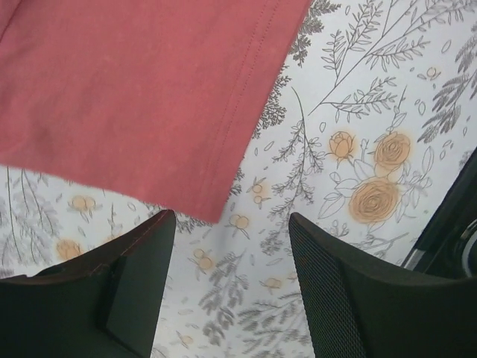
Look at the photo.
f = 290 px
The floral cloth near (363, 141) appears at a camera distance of 208mm.
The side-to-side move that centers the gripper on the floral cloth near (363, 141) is 94mm to the right.
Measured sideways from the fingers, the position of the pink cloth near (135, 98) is 61mm to the left.
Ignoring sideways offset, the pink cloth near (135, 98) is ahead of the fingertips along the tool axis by 78mm.
